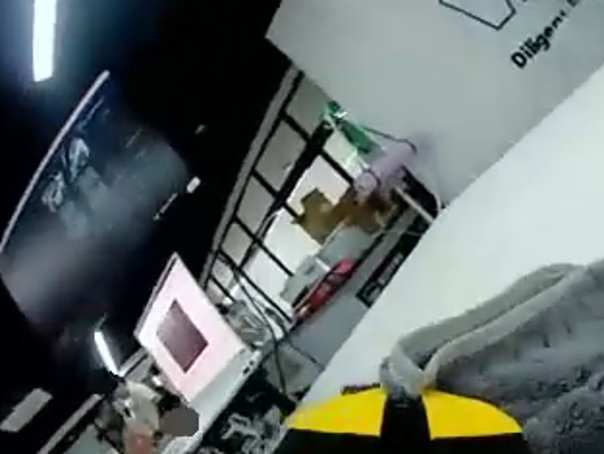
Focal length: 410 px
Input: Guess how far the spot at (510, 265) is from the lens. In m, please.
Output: 0.410 m
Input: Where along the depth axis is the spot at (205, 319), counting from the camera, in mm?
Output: 763 mm
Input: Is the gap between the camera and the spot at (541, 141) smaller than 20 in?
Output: no
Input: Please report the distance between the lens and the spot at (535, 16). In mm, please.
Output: 1943 mm
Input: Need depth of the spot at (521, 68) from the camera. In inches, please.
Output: 84.9 in
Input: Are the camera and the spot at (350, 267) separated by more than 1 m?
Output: yes
